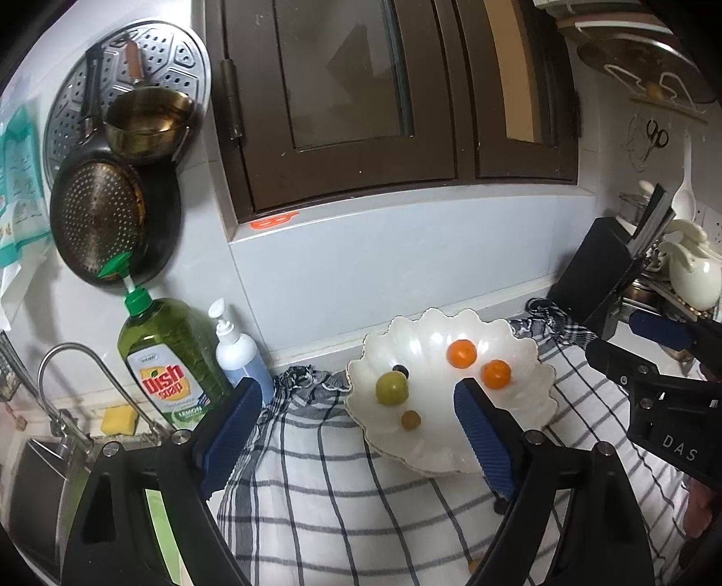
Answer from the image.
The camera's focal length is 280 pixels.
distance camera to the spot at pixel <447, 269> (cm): 44
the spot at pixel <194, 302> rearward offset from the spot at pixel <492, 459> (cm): 28
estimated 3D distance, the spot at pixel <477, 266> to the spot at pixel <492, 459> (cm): 43
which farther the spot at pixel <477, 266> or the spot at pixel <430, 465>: spot at pixel <477, 266>
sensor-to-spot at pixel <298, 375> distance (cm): 42
